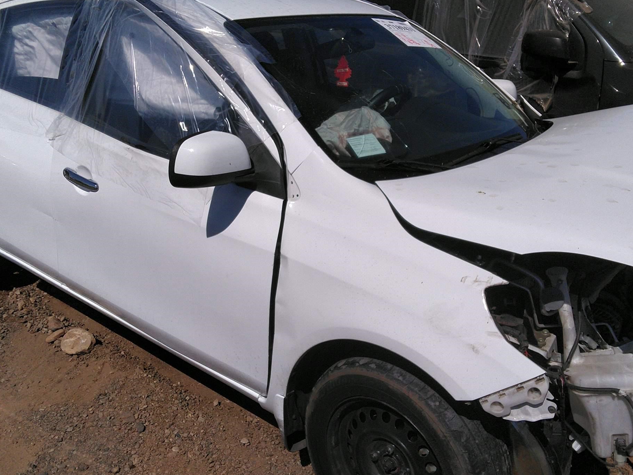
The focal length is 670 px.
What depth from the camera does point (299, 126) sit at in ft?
7.49

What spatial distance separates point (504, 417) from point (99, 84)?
208 centimetres

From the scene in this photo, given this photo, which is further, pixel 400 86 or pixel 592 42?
pixel 592 42

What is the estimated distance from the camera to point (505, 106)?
316 cm

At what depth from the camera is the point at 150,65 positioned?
2.65m

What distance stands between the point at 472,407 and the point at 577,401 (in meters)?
0.33

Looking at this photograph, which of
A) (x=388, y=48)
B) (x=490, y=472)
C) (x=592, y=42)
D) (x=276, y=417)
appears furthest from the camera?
(x=592, y=42)

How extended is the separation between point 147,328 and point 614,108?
2420 millimetres

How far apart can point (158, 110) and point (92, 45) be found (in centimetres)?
54

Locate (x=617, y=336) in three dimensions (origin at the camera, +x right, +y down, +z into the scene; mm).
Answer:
(1234, 404, 2729)

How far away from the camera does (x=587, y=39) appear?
4470 mm

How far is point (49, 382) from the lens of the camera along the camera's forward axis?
327 centimetres

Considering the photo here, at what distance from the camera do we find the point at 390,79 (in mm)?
2811

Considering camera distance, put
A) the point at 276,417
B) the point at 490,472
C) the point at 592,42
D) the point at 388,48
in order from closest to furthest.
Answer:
the point at 490,472
the point at 276,417
the point at 388,48
the point at 592,42

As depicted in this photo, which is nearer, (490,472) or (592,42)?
(490,472)

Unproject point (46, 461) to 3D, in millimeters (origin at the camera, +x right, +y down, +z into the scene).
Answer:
(-1112, 922, 2766)

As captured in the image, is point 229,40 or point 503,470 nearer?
point 503,470

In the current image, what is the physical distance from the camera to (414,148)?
8.18 feet

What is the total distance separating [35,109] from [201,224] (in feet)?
4.05

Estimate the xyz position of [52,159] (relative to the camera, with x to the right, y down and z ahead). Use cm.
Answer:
(-116, -34, 293)

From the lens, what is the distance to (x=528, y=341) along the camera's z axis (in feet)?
6.81

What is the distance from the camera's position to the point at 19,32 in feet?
10.9

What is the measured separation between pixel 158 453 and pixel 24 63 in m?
1.95
